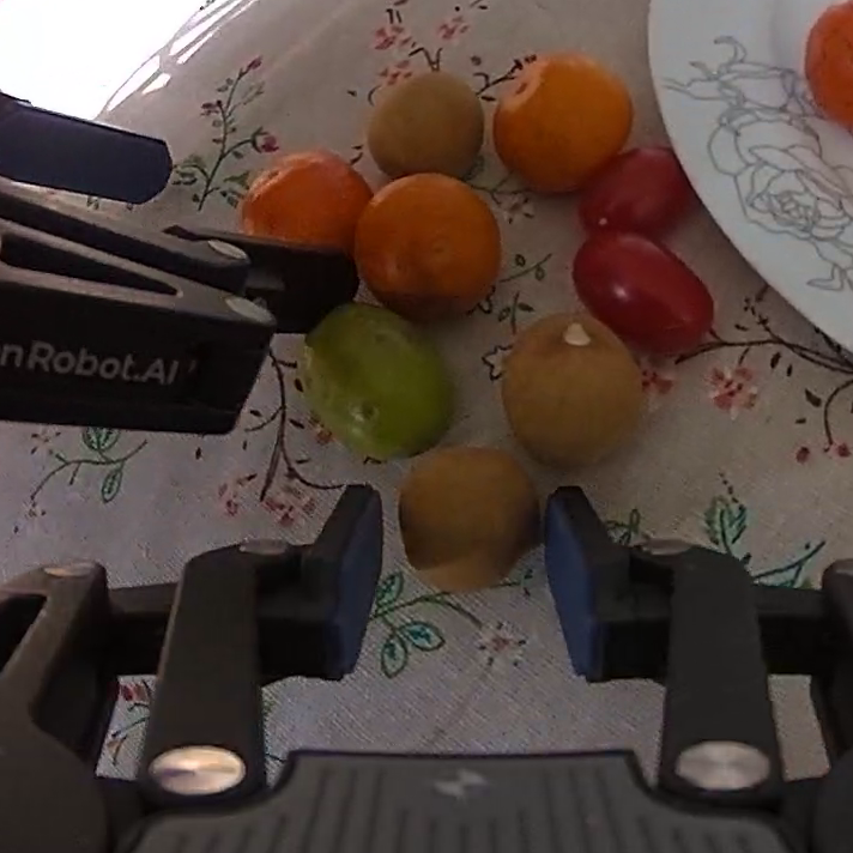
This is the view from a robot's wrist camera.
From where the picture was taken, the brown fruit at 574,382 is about 16 centimetres away.
